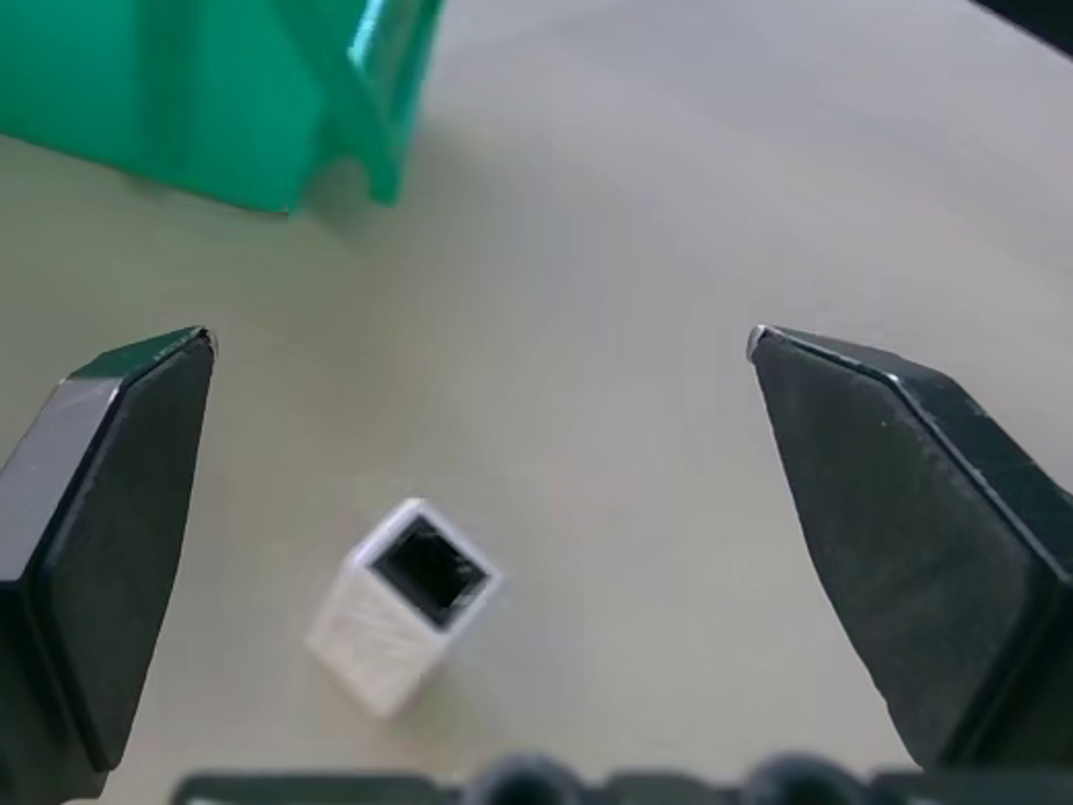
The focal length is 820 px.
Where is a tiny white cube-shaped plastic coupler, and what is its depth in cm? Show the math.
Location: (404, 604)
Endpoints: (343, 563), (450, 647)
Apparent span = √((450 − 343)² + (647 − 563)²) = 136 px
Physical span ≈ 2.0 cm
Distance = focal length × physical span / apparent span = 820 × 2.0 / 136 = 12.1 cm
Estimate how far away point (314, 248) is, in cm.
20.3
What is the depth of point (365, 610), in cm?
12.6
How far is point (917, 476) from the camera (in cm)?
7.3
